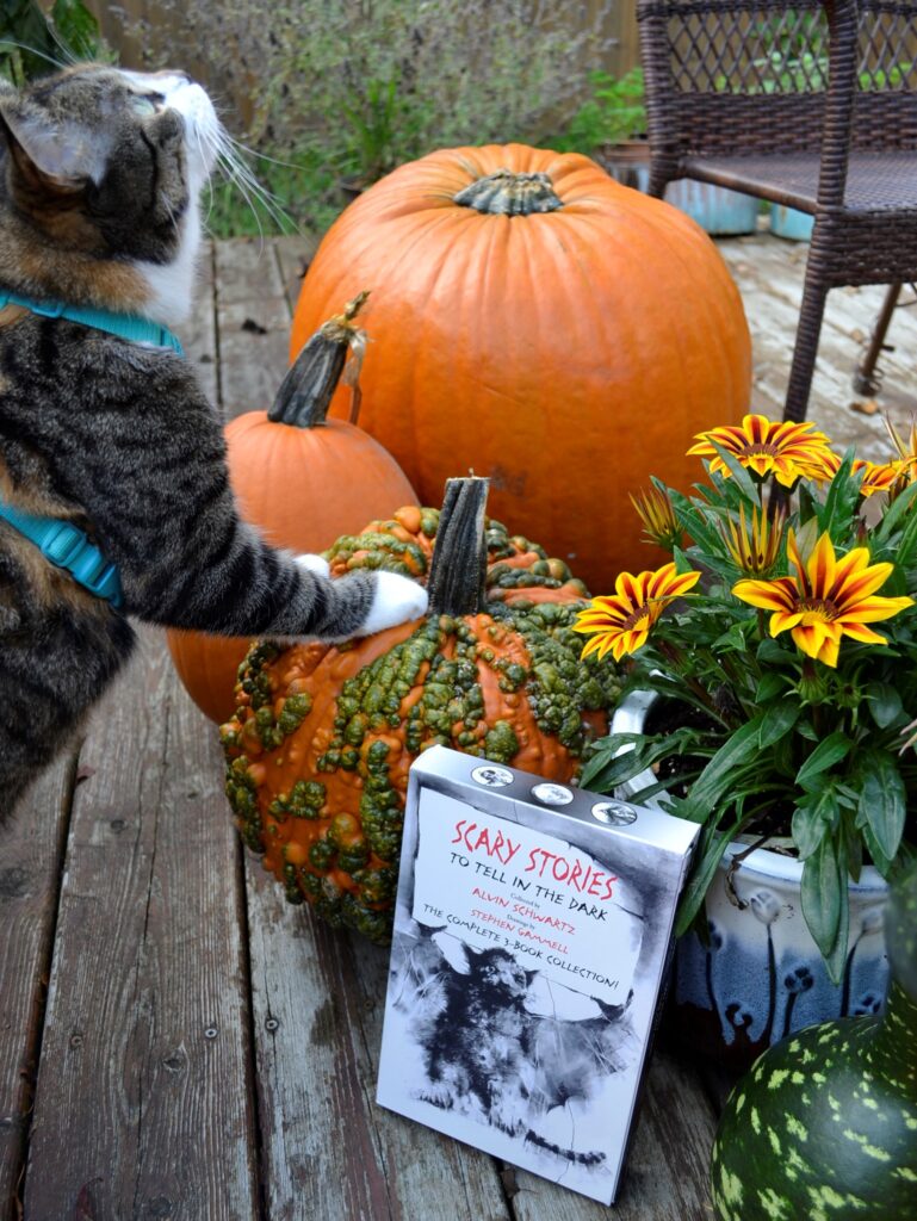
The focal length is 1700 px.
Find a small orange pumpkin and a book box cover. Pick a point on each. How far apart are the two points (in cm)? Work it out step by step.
Small orange pumpkin: pixel (408, 702), depth: about 94.6 cm
Book box cover: pixel (527, 966), depth: about 86.3 cm
Offset across the image: about 14.4 cm
Depth offset = 94.6 - 86.3 = 8.3 cm
Straight-line distance = sqrt(offset across the image^2 + depth offset^2) = sqrt(14.4^2 + 8.3^2) = 16.6 cm
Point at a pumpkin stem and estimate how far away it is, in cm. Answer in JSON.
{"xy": [459, 550], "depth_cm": 96.4}
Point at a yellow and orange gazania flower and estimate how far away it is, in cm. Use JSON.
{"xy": [768, 448], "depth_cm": 92.3}
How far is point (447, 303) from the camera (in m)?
1.24
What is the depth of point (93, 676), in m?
0.94
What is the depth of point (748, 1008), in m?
0.90
